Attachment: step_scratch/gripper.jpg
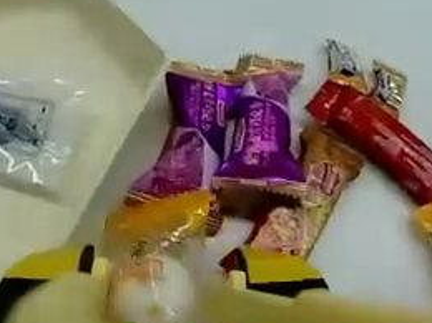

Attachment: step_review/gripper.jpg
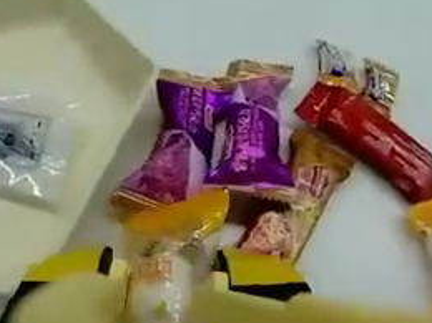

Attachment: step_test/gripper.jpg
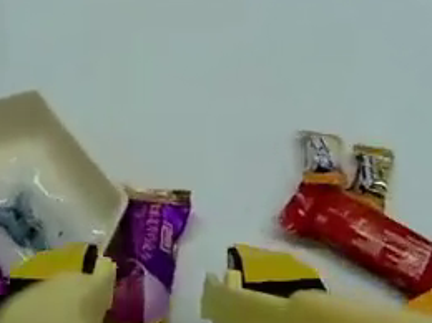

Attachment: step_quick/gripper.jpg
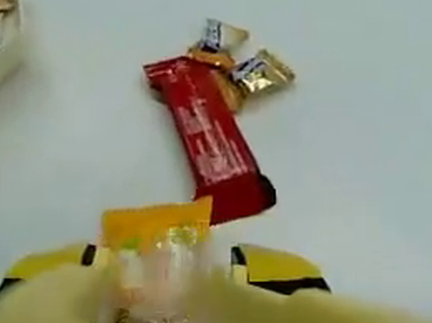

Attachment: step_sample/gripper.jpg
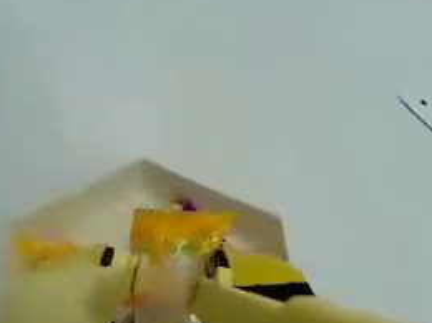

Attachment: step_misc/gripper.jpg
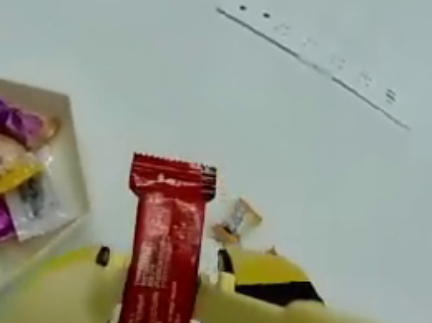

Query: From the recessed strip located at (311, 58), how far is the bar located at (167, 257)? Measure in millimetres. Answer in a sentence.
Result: The estimated distance from the bar located at (167, 257) to the recessed strip located at (311, 58) is 361 mm.
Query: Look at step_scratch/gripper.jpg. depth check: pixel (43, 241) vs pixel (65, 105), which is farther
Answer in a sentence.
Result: Measured from the camera, the farther of pixel (43, 241) and pixel (65, 105) is pixel (65, 105).
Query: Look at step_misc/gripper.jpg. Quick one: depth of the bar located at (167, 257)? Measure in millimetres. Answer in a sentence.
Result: The bar located at (167, 257) sits 120 mm from the camera.
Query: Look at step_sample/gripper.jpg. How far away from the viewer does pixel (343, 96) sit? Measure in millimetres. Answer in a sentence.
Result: The image puts pixel (343, 96) at a depth of 369 mm.
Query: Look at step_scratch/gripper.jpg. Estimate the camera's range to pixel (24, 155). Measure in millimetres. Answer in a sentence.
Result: The camera is separated from pixel (24, 155) by 149 mm.
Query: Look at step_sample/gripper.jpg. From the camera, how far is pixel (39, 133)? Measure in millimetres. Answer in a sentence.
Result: From the lens, pixel (39, 133) is about 291 mm away.
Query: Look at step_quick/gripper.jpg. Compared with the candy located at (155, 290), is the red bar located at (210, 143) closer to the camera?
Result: no
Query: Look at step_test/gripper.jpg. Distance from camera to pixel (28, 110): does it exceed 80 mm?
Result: yes
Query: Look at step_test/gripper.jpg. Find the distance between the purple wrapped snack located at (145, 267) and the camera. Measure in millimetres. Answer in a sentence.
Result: The camera sees the purple wrapped snack located at (145, 267) at a depth of 152 mm.
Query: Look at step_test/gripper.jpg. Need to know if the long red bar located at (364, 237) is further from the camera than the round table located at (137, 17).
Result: no
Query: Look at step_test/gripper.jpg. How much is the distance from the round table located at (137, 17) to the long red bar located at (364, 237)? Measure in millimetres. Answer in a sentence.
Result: The vector from the round table located at (137, 17) to the long red bar located at (364, 237) has a length of 275 mm.
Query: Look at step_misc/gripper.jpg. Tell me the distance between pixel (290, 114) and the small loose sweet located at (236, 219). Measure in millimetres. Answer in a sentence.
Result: Measured point to point, pixel (290, 114) and the small loose sweet located at (236, 219) are 132 mm apart.
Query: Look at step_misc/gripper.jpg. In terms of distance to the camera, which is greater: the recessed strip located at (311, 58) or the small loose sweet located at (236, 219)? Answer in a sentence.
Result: Between the small loose sweet located at (236, 219) and the recessed strip located at (311, 58), the one that lies farther from the camera is the recessed strip.
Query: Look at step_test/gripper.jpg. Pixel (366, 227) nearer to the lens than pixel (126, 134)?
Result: yes
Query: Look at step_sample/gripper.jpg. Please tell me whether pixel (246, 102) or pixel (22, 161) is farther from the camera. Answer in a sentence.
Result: Seen from the camera, of pixel (246, 102) and pixel (22, 161) the further one is pixel (246, 102).
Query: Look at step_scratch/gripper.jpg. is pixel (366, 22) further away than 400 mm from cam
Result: no
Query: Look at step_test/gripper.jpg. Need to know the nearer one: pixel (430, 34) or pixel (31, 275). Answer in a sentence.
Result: Weighing pixel (430, 34) against pixel (31, 275) for camera distance, the nearer is pixel (31, 275).
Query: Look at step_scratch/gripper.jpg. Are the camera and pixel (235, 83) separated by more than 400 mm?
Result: no
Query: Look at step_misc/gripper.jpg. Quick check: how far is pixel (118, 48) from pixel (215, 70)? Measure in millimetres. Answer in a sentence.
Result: The distance from pixel (118, 48) to pixel (215, 70) is 111 mm.
